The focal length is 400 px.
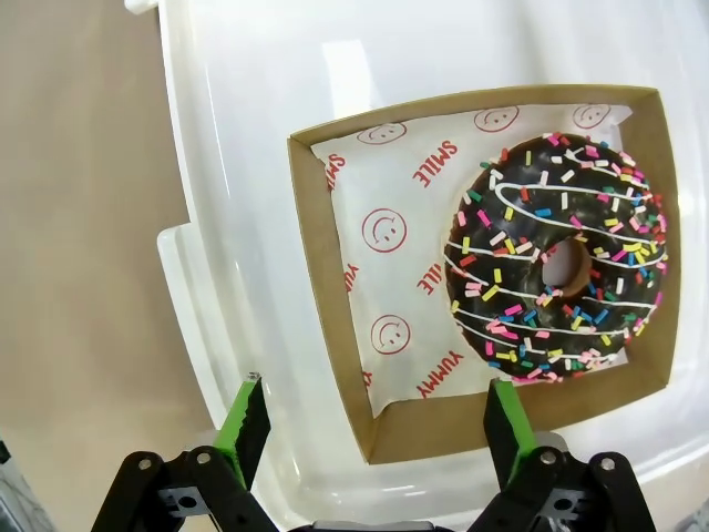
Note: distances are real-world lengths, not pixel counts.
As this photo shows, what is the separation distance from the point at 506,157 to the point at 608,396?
0.111 m

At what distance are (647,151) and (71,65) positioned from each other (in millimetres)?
278

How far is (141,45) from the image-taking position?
153 mm

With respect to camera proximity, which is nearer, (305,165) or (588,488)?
(588,488)

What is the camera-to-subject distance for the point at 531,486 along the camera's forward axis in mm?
84

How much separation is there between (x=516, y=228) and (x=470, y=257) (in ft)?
0.058

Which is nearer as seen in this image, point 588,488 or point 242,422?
point 588,488

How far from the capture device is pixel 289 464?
177mm

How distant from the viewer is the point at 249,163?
153 millimetres

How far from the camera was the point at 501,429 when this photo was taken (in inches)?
4.77

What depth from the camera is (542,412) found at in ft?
0.495

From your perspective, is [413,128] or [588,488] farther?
[413,128]

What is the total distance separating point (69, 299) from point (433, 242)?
0.197 meters

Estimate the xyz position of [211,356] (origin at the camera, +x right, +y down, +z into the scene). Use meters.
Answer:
(-0.059, 0.033, 0.157)

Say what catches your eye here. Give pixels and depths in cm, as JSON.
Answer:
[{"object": "open cardboard box", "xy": [334, 288], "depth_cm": 14.9}]

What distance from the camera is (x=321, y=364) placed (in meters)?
0.170

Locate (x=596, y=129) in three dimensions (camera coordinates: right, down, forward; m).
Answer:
(0.099, -0.060, 0.136)

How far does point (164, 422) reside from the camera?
200mm
